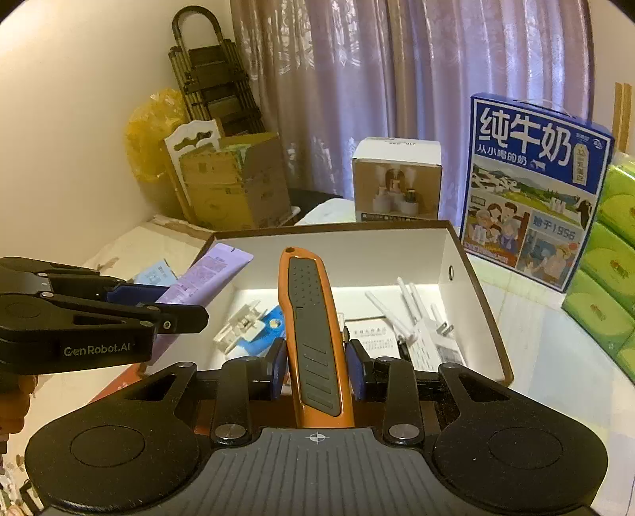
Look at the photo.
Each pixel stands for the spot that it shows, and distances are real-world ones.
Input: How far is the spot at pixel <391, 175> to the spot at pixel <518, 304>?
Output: approx. 0.281 m
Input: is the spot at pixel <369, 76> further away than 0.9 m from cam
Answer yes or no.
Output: yes
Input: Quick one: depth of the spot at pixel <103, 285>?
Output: approx. 0.162 m
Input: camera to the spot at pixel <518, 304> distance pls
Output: approx. 0.386 m
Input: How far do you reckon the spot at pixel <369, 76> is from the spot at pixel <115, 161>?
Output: approx. 1.352 m
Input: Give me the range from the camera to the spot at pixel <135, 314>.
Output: approx. 0.128 m
